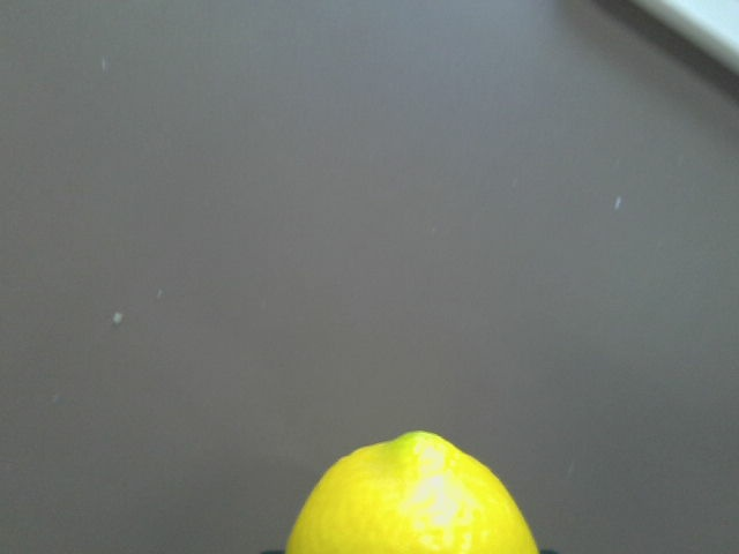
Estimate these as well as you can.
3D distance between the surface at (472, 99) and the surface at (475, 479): 170 millimetres.
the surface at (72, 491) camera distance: 190 millimetres.
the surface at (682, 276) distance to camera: 235 millimetres.
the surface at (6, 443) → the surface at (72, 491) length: 29 millimetres.
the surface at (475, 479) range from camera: 129 millimetres.
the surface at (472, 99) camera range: 239 millimetres.
